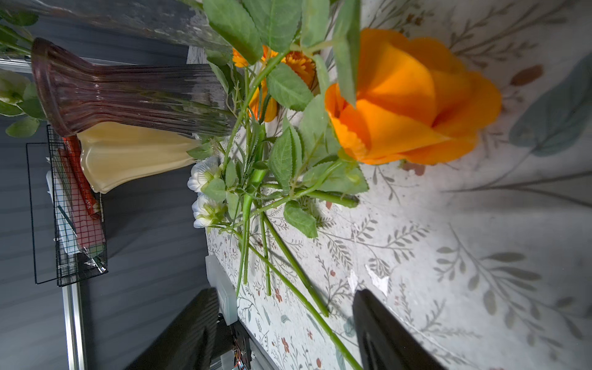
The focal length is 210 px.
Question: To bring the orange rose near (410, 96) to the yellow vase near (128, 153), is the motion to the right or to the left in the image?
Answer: left

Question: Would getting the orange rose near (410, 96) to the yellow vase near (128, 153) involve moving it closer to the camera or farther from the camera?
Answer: farther

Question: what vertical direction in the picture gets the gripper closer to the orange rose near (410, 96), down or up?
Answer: up

